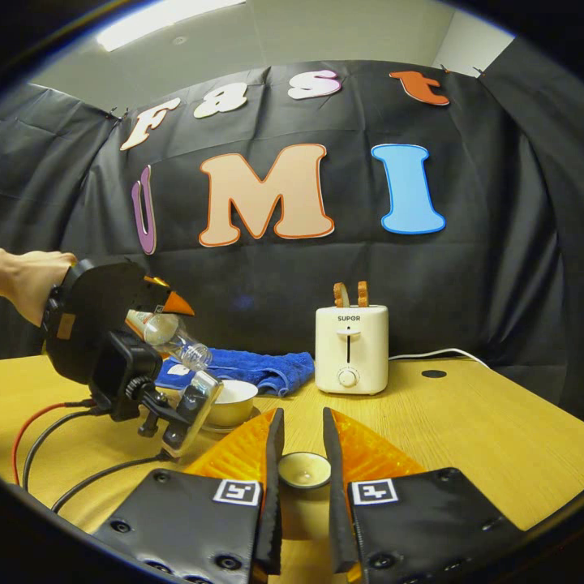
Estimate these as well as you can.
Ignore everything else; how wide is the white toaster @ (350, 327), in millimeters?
~119 millimeters
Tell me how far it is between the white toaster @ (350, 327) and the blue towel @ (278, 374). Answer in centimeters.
~15.8 centimeters
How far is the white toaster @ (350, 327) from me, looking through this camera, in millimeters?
~401 millimeters
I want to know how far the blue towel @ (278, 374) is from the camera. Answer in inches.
~17.0 inches
